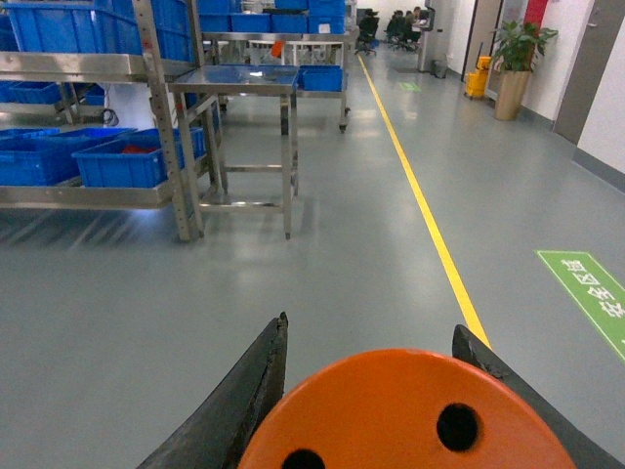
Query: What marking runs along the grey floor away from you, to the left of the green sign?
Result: A yellow line
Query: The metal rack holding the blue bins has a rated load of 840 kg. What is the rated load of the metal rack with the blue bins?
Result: 840 kg
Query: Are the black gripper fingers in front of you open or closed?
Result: Open
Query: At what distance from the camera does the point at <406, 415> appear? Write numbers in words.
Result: Six centimetres.
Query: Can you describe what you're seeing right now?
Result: I see a rounded orange object with dark holes between my black gripper fingers, in a large indoor space with a grey floor, metal racks of blue bins on the left, and a potted plant on the right.
